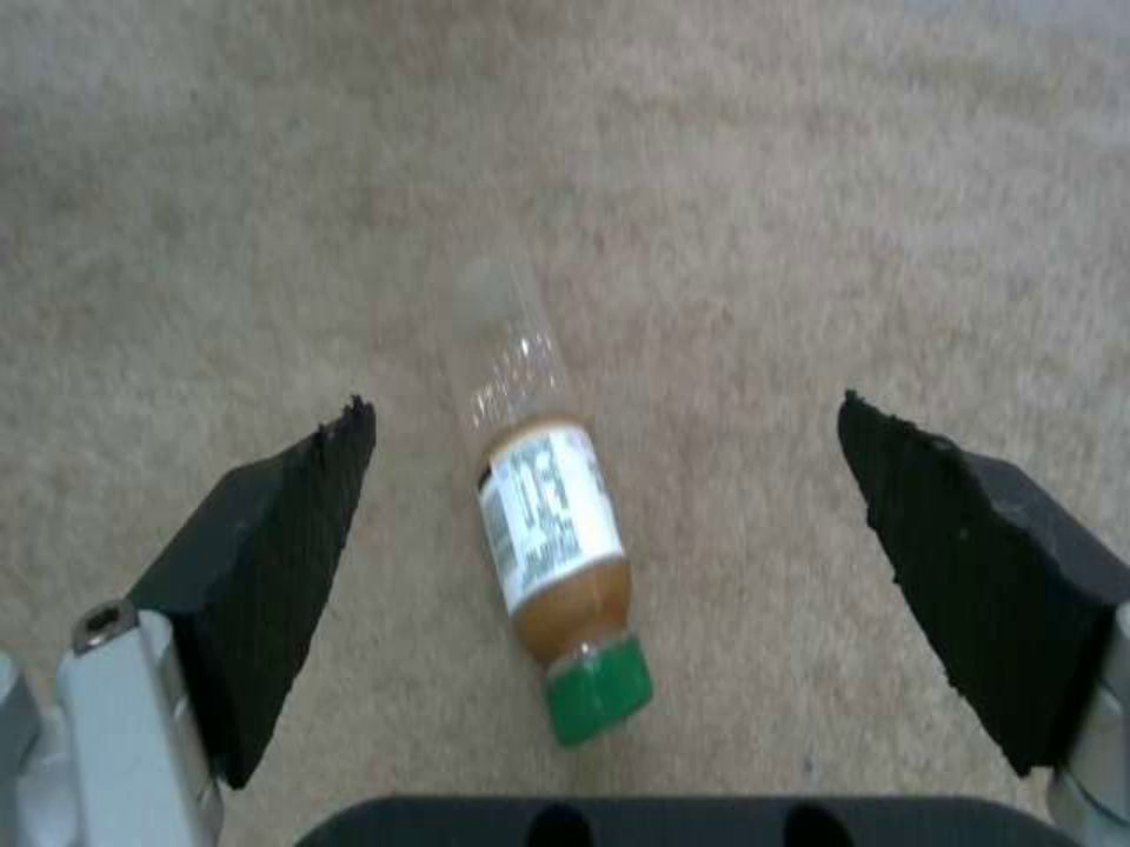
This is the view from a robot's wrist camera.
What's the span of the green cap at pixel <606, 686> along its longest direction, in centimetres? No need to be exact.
4 cm.
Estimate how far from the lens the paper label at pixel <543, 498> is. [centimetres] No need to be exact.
23 cm.
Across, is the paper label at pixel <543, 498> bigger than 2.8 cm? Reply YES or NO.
YES.
